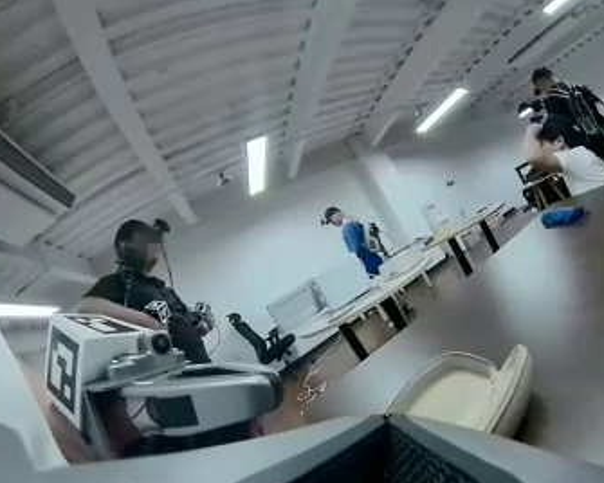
**Question:** Say the depth of the case at (467, 388). Reply in plain English.
**Answer:** The case at (467, 388) lies at roughly 0.25 m from the camera.

**Question:** What is the distance between the camera and point (159, 137)? Reply in plain English.
**Answer:** Point (159, 137) sits 2.81 m from the camera.

**Question:** What is the distance between the camera and point (323, 139)? Reply in plain English.
**Answer:** From the lens, point (323, 139) is about 4.79 m away.

**Question:** Distance of point (222, 150) from camera < 3 m?
**Answer:** no

**Question:** Point (512, 136) to the case at (467, 388), how far? Reply in plain English.
**Answer:** The 3D distance between point (512, 136) and the case at (467, 388) comes to 7.10 m.

**Question:** What is the distance between the camera and point (512, 136)? Reply in plain English.
**Answer:** From the lens, point (512, 136) is about 4.98 m away.

**Question:** Say the depth of point (292, 410). Reply in plain English.
**Answer:** From the lens, point (292, 410) is about 2.63 m away.

